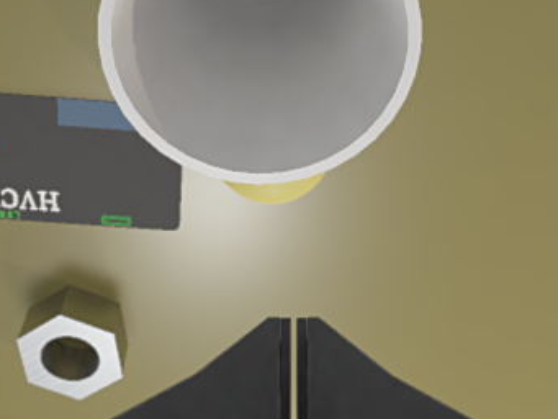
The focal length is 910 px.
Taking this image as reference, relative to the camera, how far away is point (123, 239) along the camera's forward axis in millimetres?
359

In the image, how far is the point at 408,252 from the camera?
1.196 feet

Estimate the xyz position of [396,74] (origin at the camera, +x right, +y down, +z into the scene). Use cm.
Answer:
(2.9, -3.3, 22.1)

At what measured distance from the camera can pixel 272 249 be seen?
363 mm

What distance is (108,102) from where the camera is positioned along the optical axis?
327 mm

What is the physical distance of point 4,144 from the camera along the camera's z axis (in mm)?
335

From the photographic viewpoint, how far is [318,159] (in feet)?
0.758

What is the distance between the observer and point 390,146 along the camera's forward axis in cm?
33.9

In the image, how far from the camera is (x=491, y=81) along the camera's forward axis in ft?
1.066

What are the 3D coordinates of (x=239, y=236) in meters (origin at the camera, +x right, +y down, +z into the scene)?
(-0.016, 0.011, 0.359)
